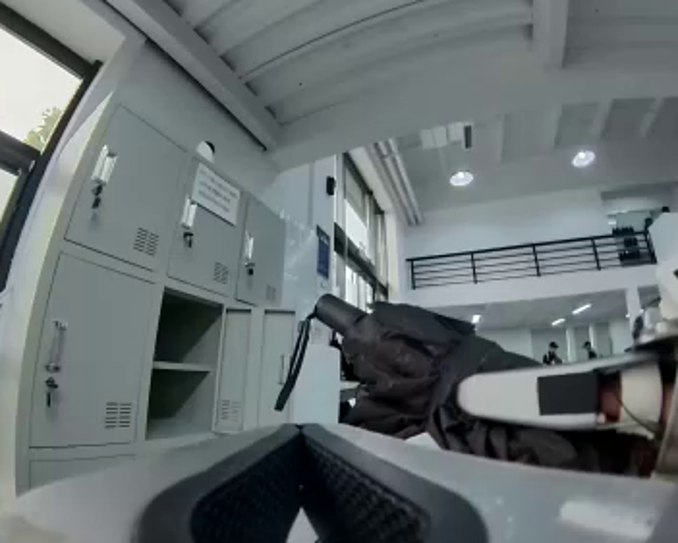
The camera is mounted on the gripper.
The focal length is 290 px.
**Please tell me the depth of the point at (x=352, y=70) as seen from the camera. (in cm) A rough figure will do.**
165

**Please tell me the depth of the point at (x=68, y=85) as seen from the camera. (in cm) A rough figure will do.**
96

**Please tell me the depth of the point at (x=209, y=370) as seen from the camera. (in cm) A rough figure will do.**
87

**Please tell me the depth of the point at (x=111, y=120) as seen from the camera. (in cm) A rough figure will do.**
58

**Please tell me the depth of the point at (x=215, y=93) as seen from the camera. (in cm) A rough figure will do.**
154

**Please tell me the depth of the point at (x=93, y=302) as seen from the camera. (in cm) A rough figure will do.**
51

